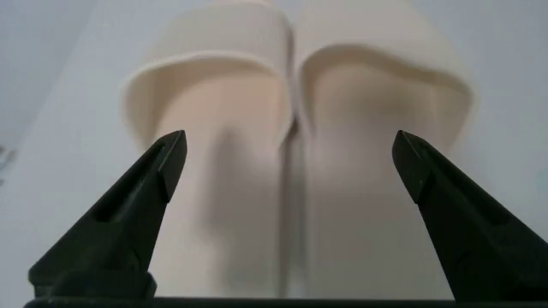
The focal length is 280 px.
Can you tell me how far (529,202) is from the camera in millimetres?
171

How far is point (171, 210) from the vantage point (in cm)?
18.5

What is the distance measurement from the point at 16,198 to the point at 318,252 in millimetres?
219

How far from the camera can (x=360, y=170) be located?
0.187 m

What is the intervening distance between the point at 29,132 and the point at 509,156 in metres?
0.370

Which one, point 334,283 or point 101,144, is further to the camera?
point 101,144

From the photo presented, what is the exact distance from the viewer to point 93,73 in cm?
26.2

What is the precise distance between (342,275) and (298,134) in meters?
0.096

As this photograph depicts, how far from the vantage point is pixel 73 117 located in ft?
0.786

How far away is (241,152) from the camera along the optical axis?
195 millimetres

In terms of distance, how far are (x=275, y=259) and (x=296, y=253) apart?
13 mm

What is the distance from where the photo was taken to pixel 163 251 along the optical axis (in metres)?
0.172

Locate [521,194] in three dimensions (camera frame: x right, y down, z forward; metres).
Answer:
(0.156, 0.026, 0.174)

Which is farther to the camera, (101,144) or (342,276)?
(101,144)

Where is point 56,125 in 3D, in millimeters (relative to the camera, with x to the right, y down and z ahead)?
(-184, -24, 237)

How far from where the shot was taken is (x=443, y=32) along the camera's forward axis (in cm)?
22.0
